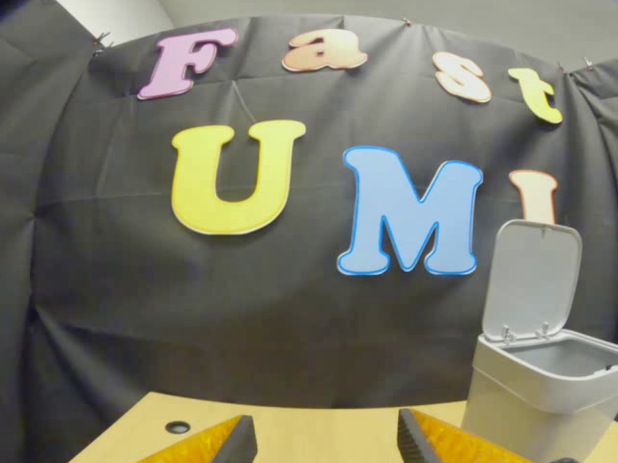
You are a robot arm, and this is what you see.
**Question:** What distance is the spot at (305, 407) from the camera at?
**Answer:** roughly 0.685 m

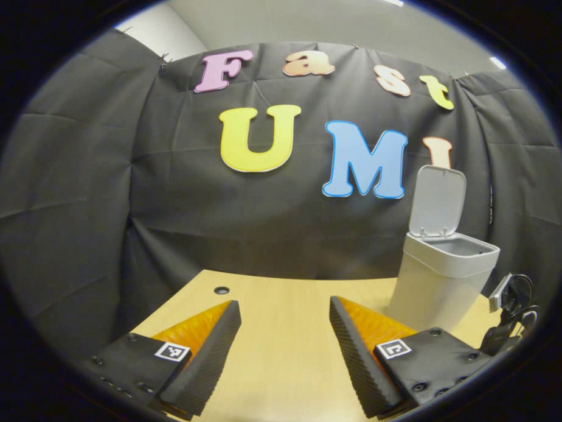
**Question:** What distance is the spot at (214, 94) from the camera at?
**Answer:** roughly 0.761 m

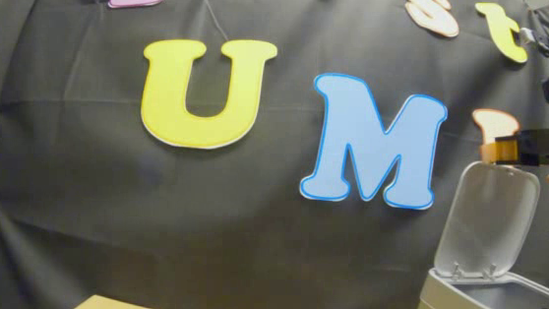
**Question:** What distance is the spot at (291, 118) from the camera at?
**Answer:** roughly 0.808 m

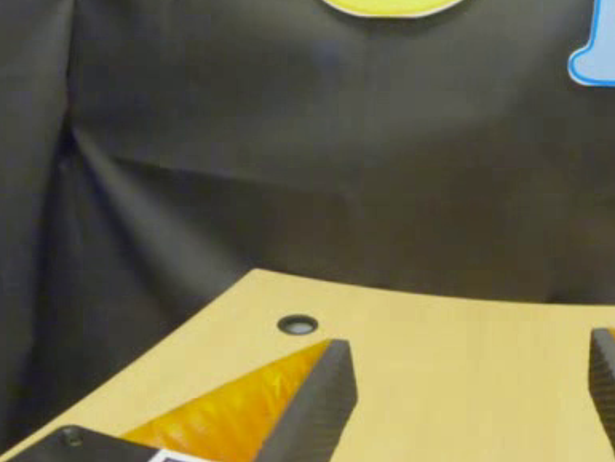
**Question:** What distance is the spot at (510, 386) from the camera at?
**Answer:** roughly 0.590 m

